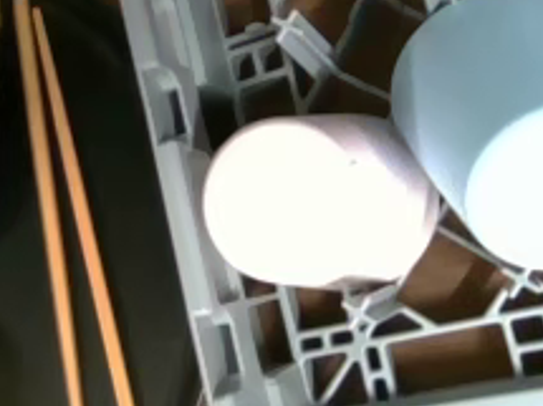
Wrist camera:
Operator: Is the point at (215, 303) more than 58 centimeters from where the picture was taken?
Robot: No.
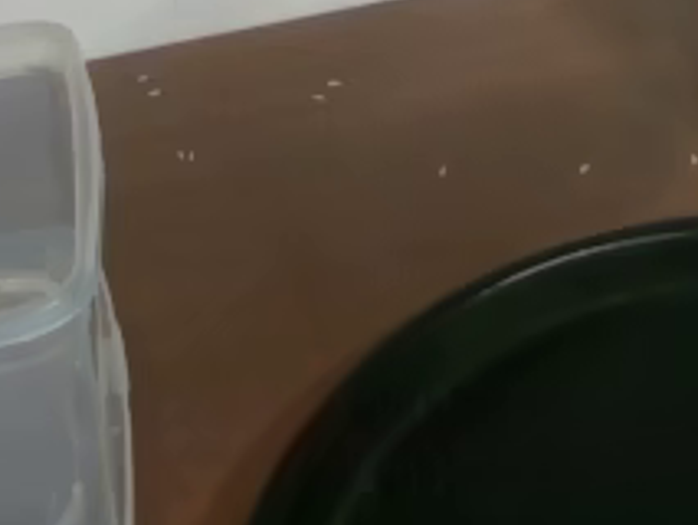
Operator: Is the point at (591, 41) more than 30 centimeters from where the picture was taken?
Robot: Yes.
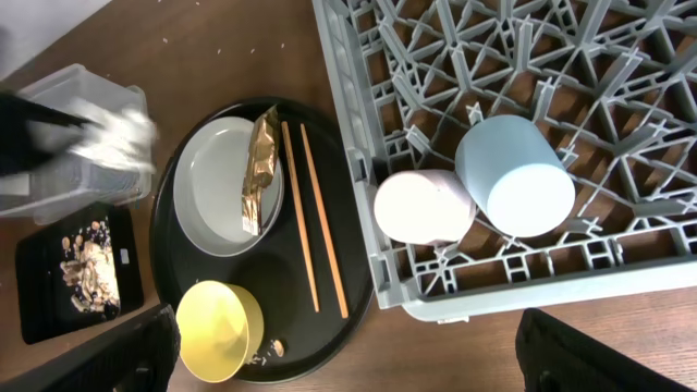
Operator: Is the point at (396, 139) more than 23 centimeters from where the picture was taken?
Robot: Yes.
